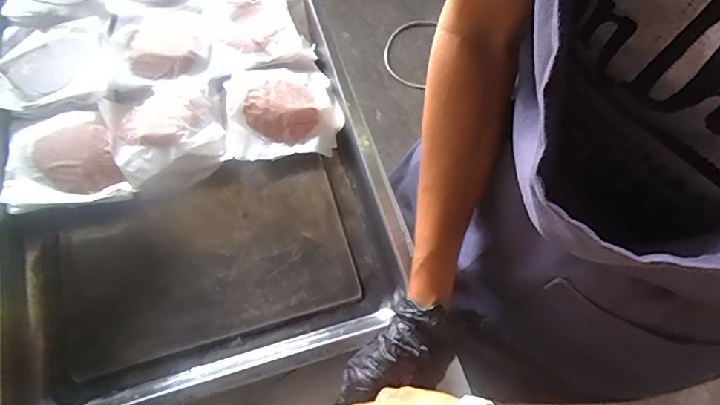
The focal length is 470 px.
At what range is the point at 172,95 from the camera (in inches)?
20.87

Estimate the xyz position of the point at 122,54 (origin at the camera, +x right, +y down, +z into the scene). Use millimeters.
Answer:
(-280, -174, 553)

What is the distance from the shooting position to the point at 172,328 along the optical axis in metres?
0.470

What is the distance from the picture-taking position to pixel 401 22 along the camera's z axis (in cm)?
155.2

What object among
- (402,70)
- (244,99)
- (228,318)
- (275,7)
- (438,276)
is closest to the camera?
(438,276)

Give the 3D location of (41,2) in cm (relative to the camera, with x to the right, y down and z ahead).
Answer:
(-39.4, -24.8, 58.2)

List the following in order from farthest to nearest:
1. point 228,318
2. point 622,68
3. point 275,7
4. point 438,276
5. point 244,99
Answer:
point 275,7, point 244,99, point 228,318, point 438,276, point 622,68

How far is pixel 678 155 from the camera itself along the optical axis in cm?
20.1

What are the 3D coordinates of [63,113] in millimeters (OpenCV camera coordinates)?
(-328, -99, 520)

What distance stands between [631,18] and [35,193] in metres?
0.511

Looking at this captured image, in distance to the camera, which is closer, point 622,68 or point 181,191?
point 622,68

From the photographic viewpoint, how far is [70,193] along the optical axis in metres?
0.470

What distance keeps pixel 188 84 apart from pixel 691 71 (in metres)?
0.494

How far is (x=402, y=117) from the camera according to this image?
138.4 centimetres

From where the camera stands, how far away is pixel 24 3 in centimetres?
58.4

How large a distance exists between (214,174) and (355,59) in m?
1.038

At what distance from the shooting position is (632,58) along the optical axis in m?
0.191

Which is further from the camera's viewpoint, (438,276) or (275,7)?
(275,7)

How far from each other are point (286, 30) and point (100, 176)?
0.268 meters

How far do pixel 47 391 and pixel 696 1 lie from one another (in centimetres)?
54.8

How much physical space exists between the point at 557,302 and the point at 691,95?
0.212 m

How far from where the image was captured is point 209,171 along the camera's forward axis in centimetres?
52.8
